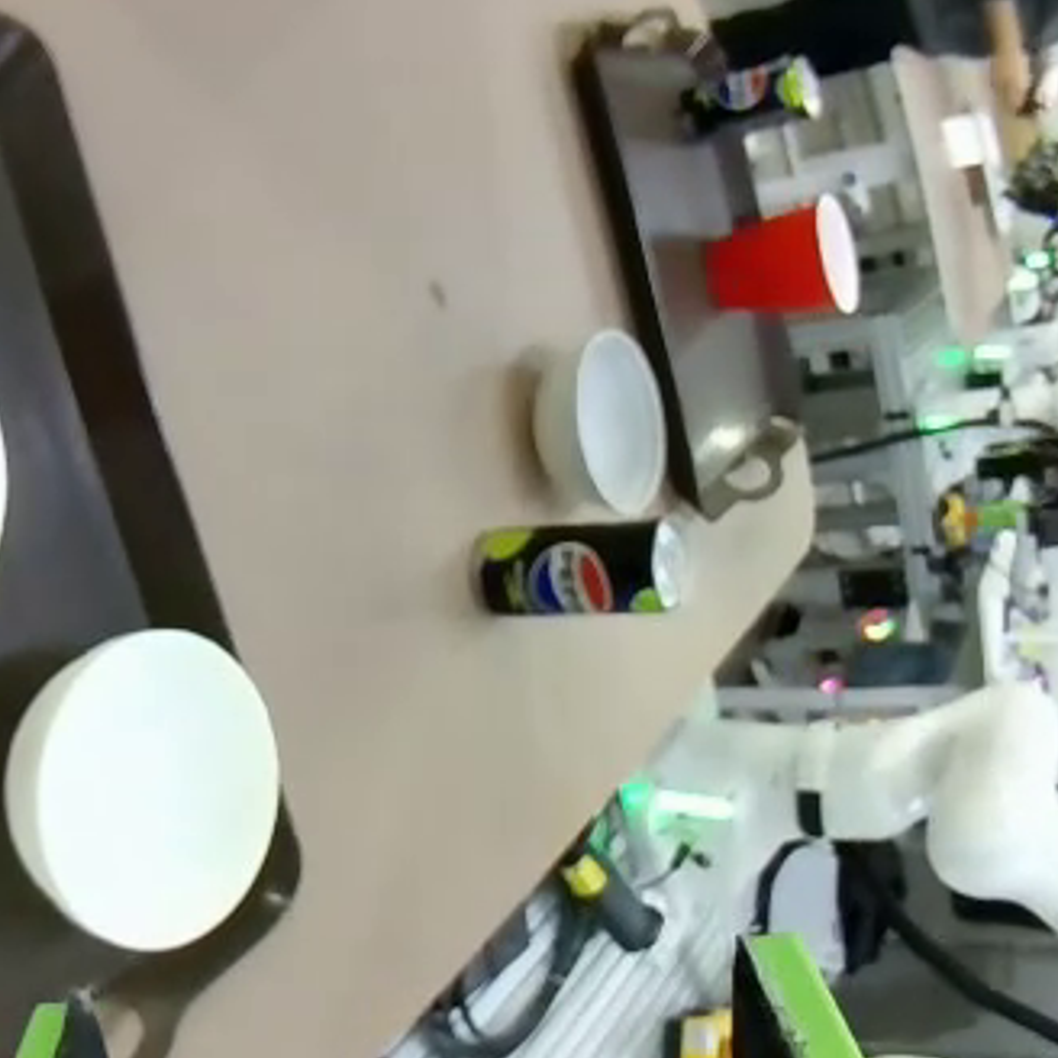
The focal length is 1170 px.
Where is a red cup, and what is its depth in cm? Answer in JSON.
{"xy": [791, 266], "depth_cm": 88.6}
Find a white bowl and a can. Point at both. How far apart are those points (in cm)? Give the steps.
White bowl: pixel (146, 753), depth ≈ 39.5 cm
Can: pixel (540, 572), depth ≈ 62.0 cm
Difference in the image plane ≈ 17.7 cm
Depth difference = 62.0 - 39.5 = 22.5 cm
Straight-line distance = sqrt(difference in the image plane^2 + depth difference^2) = sqrt(17.7^2 + 22.5^2) = 28.6 cm
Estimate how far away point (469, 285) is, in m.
0.670
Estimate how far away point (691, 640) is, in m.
0.889
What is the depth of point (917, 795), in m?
0.955
